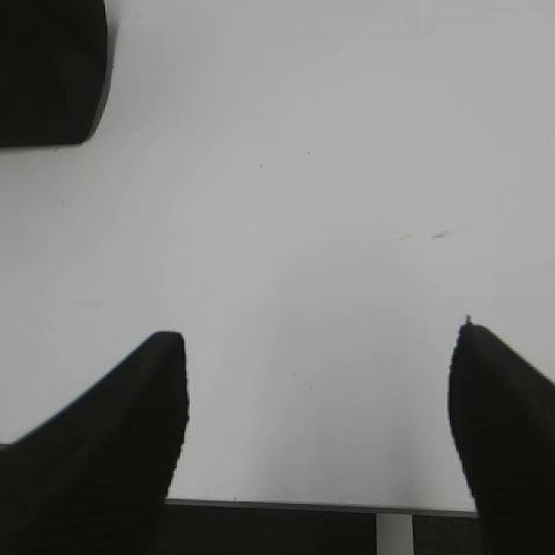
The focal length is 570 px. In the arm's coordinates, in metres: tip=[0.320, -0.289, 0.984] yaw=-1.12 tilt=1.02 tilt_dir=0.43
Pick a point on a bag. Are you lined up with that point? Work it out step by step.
Bag: pixel (24, 69)
Where the gripper would land if it went straight down: (301, 530)
Error right in the image: about -0.189 m
Error up in the image: about 0.278 m
Image right, in the arm's axes = (cos(yaw), sin(yaw)) = (cos(-1.12), sin(-1.12)) = (0.436, -0.900)
Image up, in the arm's axes = (-sin(yaw), cos(yaw)) = (0.900, 0.436)
Move = error right * image right + error up * image up = -0.189 * (0.436, -0.900) + 0.278 * (0.900, 0.436) = (0.168, 0.291) m
Target = tip + move = (0.320, -0.289) + (0.168, 0.291) = (0.488, 0.002) m
Distance to move = sqrt(0.168^2 + 0.291^2) = 0.336 m
Lined up (within 0.02 m)? 0.336 >= 0.02, so no
